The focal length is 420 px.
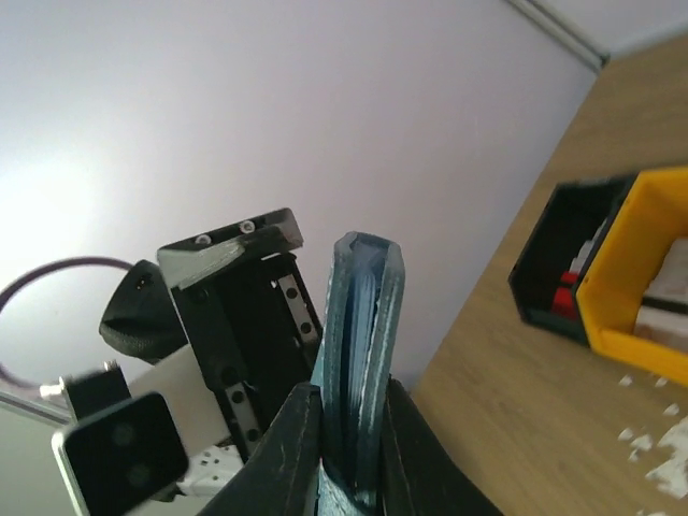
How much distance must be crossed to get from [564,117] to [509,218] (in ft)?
0.70

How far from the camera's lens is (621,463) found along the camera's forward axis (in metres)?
0.38

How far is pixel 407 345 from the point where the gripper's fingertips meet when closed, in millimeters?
735

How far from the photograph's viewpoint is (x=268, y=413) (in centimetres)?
19.4

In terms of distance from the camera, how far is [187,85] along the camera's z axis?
0.67 metres

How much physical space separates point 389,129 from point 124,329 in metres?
0.59

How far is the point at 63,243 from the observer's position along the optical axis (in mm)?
690

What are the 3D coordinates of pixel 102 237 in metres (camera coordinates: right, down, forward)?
(-0.405, -0.038, 0.696)

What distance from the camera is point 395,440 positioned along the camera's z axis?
0.07 meters

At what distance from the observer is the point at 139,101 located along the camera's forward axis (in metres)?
0.67

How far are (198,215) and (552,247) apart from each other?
546mm

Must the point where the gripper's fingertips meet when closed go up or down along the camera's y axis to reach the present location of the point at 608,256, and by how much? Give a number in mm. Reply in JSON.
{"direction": "up", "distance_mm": 36}

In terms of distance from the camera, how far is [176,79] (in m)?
0.67

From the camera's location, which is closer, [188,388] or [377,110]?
[188,388]

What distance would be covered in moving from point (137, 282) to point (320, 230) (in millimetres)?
499

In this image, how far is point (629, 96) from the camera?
2.030 ft

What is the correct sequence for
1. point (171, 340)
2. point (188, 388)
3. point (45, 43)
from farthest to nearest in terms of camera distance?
point (45, 43) → point (171, 340) → point (188, 388)

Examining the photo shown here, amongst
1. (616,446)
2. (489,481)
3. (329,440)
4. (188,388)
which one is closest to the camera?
(329,440)

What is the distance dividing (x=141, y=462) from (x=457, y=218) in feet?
2.28

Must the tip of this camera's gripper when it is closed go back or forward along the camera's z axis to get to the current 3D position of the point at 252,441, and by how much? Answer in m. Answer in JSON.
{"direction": "forward", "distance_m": 0.096}

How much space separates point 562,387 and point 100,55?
79.8 cm

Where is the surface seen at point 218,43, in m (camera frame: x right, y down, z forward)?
(-0.203, -0.346, 0.667)

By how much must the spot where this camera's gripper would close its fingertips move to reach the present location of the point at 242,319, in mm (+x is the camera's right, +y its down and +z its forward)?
(-49, -5, 102)

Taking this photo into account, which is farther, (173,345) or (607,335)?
(607,335)

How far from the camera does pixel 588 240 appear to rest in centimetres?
54.0

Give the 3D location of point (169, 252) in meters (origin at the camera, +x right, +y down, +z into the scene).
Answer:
(-0.077, -0.003, 0.183)

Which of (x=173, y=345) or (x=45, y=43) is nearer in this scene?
(x=173, y=345)
